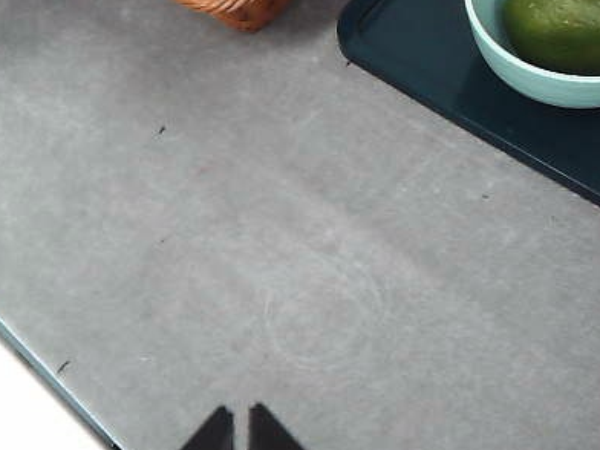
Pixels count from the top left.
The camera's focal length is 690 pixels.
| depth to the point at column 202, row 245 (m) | 0.394 |
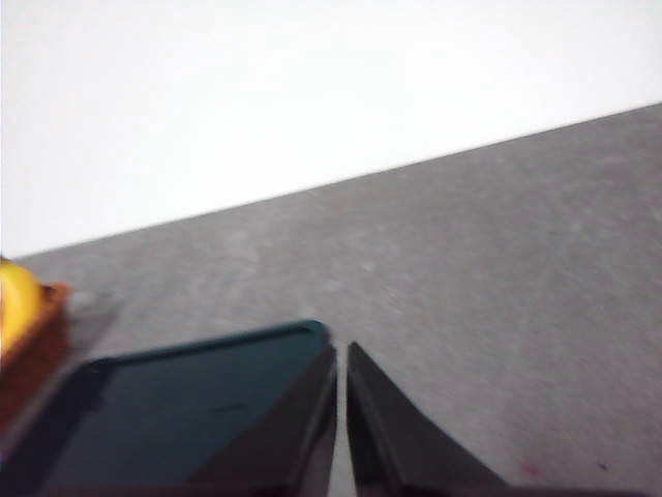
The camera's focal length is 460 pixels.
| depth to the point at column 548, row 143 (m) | 0.660 |
